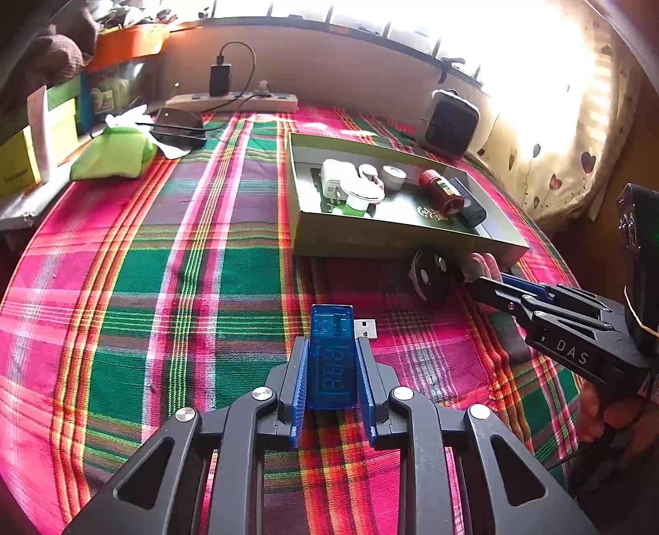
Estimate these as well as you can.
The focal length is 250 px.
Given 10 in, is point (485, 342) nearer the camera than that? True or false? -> True.
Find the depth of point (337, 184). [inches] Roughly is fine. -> 8 in.
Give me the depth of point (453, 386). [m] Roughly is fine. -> 0.13 m.
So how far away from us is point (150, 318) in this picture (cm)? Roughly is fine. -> 12 cm.
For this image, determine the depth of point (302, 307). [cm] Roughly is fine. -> 15 cm.
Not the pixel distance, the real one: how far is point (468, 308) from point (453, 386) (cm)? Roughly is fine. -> 7 cm.
